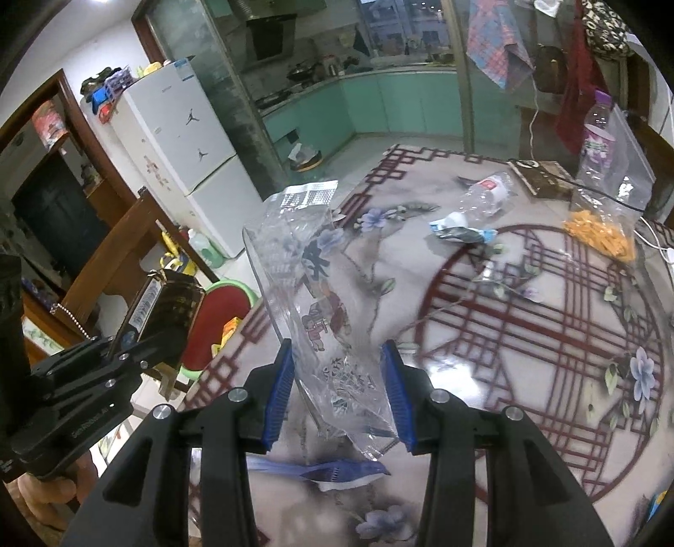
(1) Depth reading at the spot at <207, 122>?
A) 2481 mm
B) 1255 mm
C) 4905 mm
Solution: B) 1255 mm
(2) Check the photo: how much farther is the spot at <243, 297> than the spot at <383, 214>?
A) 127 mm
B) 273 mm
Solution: A) 127 mm
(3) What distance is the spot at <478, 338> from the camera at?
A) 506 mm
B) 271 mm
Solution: B) 271 mm
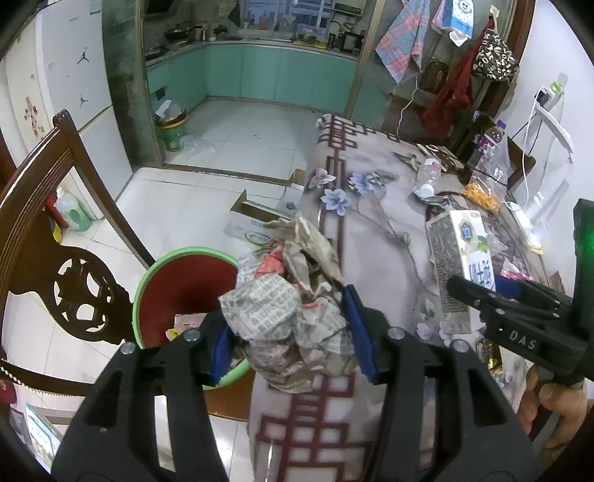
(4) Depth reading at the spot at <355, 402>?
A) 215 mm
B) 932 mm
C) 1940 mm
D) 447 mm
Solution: A) 215 mm
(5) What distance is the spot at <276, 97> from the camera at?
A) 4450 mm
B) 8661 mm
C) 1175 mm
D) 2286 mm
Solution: D) 2286 mm
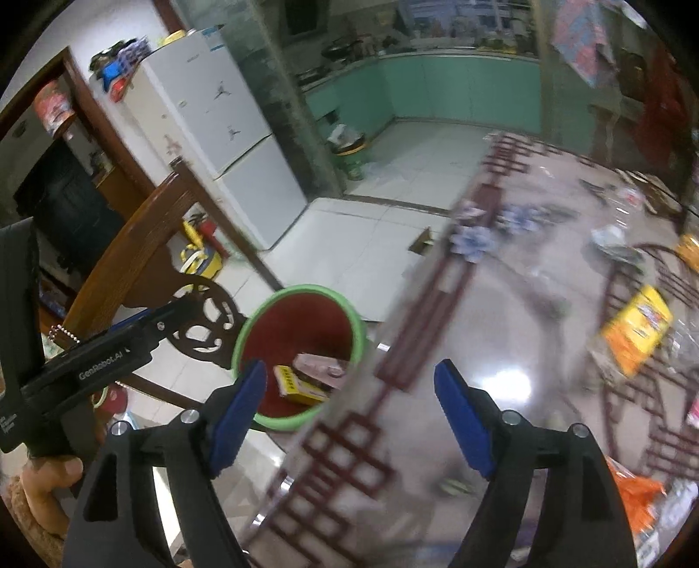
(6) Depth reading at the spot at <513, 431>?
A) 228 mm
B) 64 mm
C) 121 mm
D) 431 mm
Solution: B) 64 mm
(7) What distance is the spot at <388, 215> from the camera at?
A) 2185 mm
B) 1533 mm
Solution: B) 1533 mm
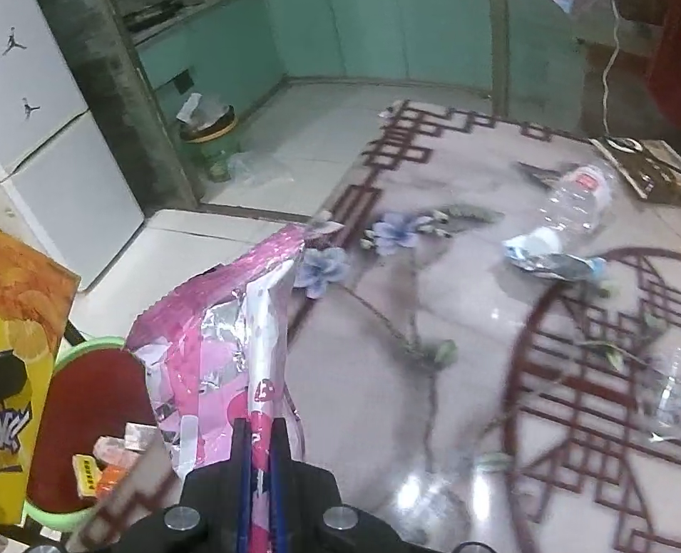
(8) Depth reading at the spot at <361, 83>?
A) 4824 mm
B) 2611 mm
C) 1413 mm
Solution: B) 2611 mm
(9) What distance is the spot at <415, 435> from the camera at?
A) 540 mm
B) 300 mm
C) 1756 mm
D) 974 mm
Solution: B) 300 mm
